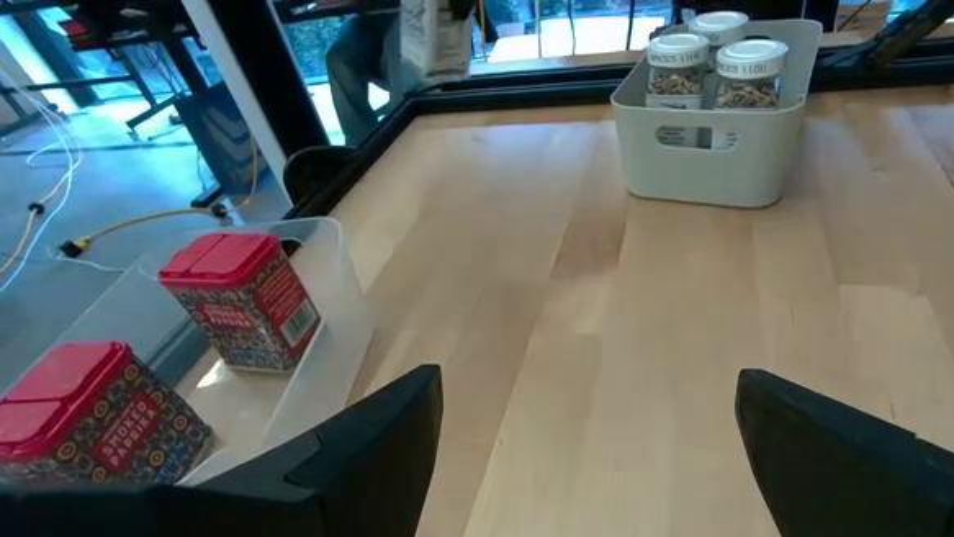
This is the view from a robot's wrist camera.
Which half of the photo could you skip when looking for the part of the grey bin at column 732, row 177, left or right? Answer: left
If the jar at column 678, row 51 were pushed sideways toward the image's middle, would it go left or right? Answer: left
